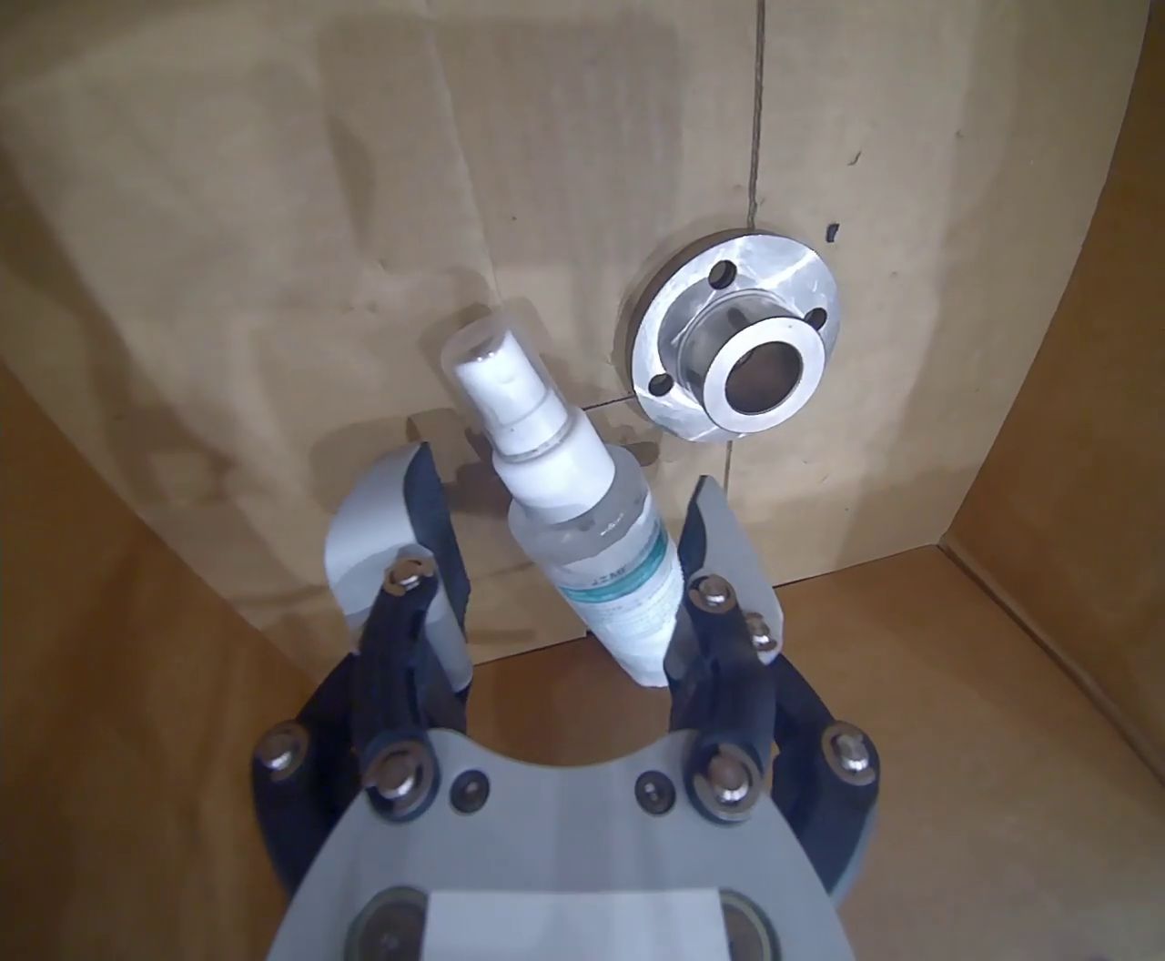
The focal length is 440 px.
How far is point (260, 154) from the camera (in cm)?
8.6
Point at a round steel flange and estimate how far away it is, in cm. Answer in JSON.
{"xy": [734, 338], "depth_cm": 10.6}
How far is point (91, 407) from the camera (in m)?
0.108
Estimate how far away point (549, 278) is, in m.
0.111
